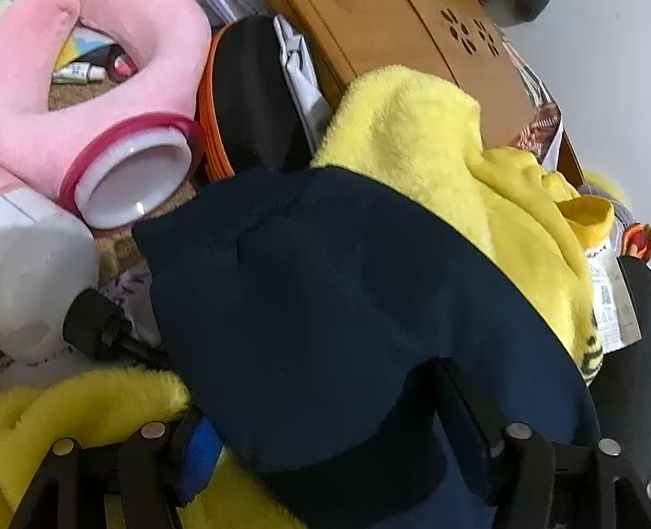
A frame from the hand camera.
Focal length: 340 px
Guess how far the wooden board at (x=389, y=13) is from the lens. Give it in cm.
25.5 cm

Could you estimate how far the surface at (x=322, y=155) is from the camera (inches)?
6.2 in

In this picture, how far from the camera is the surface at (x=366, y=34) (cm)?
23.0 cm

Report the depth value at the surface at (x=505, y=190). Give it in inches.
7.3 in

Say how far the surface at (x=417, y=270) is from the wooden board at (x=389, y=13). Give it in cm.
28.1 cm

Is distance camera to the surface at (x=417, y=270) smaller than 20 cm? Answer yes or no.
Yes

